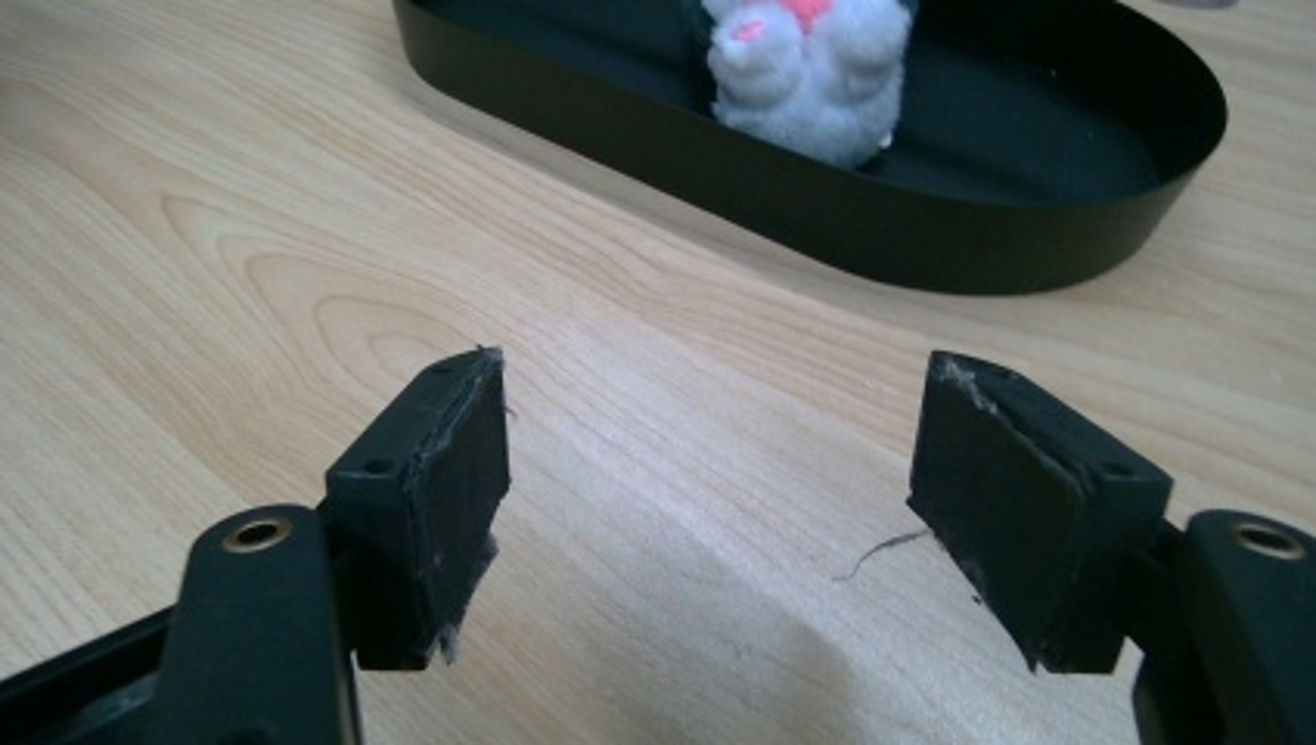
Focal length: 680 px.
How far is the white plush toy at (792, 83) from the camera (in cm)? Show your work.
Physical span ≈ 5.2 cm
Opposite edges: (718, 83), (901, 83)
Span in pixels = 901 − 718 = 183 px
Depth = focal length × physical span ÷ span in pixels = 680 × 5.2 ÷ 183 = 19.3 cm
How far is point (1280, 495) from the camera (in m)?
0.143
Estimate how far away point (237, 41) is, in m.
0.272
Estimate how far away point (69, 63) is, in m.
0.260
